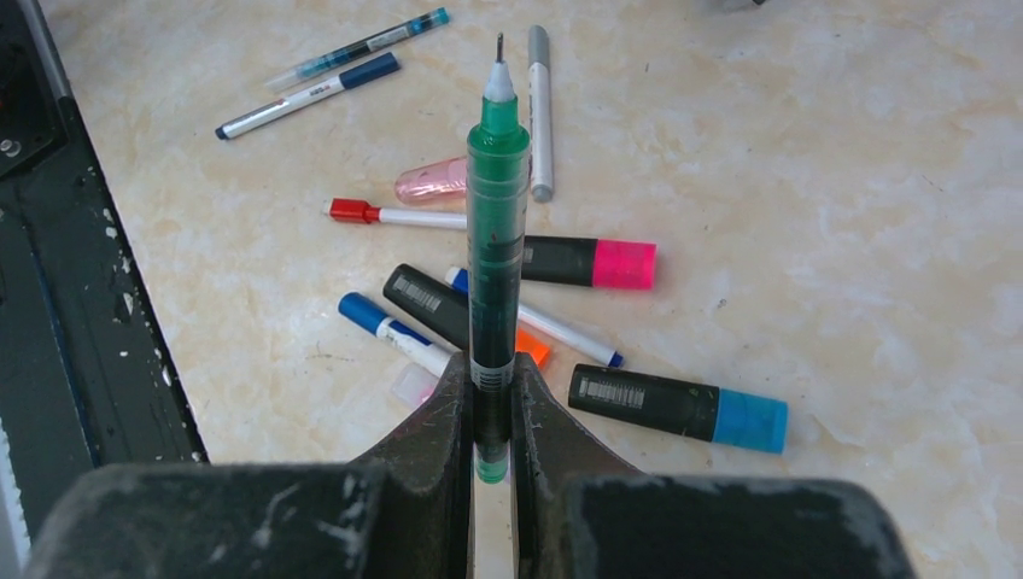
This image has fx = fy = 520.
Report the depth value at the blue-capped marker at pixel <697, 410>. Round it. Write numbers in words.

twenty-five centimetres

Give an estimate of the overall length of the blue-capped marker at pixel <697, 410>. Round it. Write numbers in words.

ten centimetres

Wider than 1 centimetre? I mean the blue-capped marker at pixel <697, 410>.

yes

